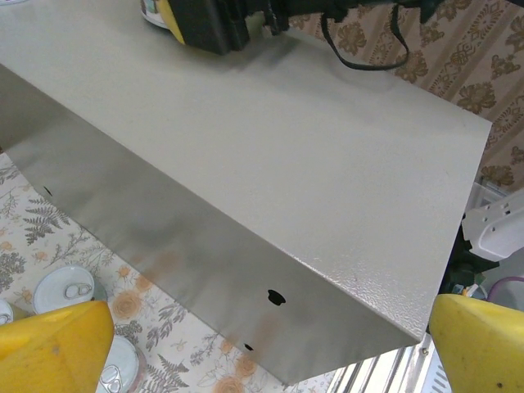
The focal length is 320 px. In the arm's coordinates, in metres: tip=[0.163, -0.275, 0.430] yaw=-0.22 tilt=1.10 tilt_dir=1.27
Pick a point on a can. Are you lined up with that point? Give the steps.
Can: at (70, 286)
Going straight down, the gripper lands at: (251, 355)
Gap right in the picture ≈ -0.221 m
Gap up in the picture ≈ 0.130 m
Picture right, in the arm's axes = (cos(yaw), sin(yaw)) = (cos(-0.22), sin(-0.22)) = (0.976, -0.218)
Picture up, in the arm's axes = (-sin(yaw), cos(yaw)) = (0.218, 0.976)
Move = gap right × picture right + gap up × picture up = -0.221 × (0.976, -0.218) + 0.130 × (0.218, 0.976) = (-0.187, 0.175) m
New position = tip + move = (0.163, -0.275) + (-0.187, 0.175) = (-0.024, -0.100) m
Length of the move = √((-0.187)² + 0.175²) = 0.256 m
Lined up (within 0.02 m)? 0.256 ≥ 0.02, so no
